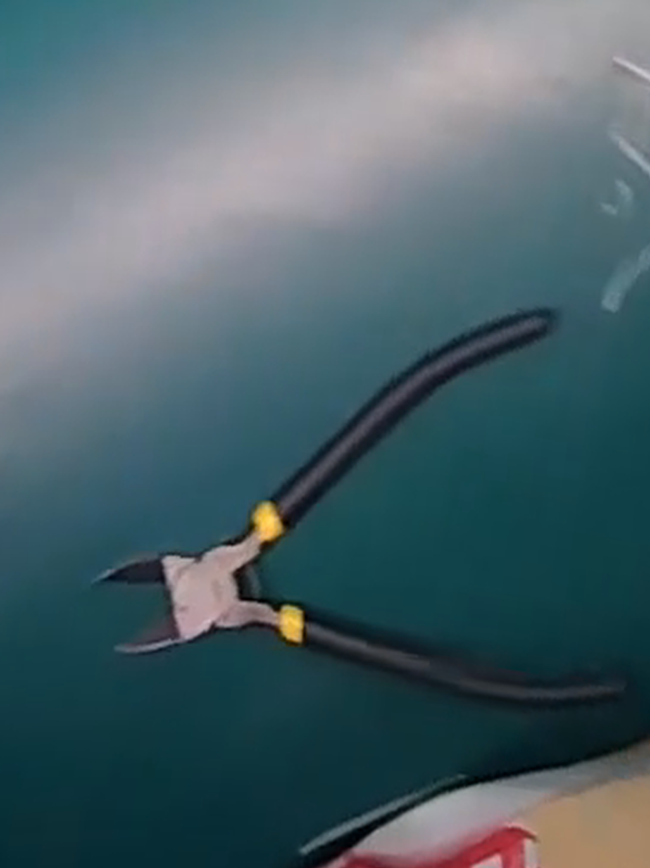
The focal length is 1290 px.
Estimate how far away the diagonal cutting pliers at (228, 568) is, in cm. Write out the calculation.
Edge pixels: (118, 651), (556, 313)
Real size across the view ≈ 16.4 cm
Size in the image = √((556 - 118)² + (651 - 313)²) = 553 px
Distance from the camera = focal length × real size / size in the image = 1290 × 16.4 / 553 = 38.3 cm
